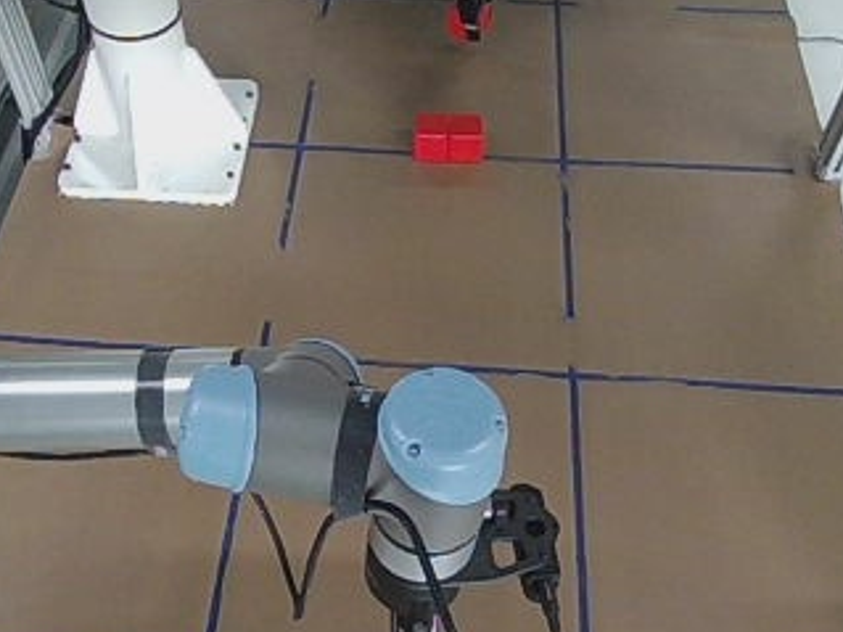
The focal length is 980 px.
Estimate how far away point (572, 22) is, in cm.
167.0
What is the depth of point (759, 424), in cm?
120.1
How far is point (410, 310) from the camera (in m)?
1.300
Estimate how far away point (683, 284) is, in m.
1.329
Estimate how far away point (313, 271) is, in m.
1.340
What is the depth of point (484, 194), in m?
1.428
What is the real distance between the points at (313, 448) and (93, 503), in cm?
64.3
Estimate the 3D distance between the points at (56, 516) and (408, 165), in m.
0.715
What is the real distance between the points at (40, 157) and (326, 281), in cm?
49.5
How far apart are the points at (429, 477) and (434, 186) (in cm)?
95.7
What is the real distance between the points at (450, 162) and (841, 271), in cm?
56.9
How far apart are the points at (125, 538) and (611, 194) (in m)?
0.837
